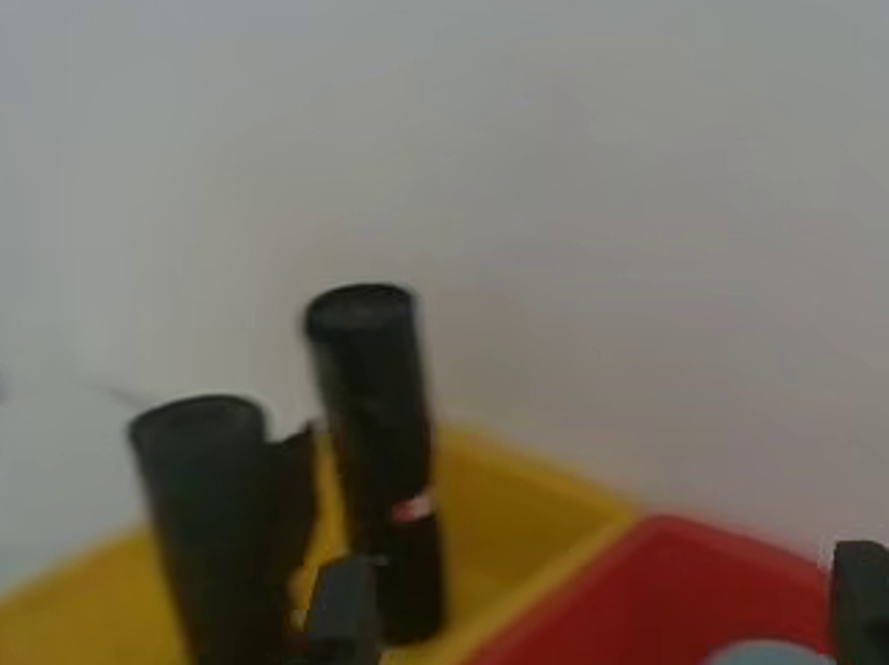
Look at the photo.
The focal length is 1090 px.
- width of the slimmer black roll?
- 40 mm
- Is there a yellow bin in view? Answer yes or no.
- Yes
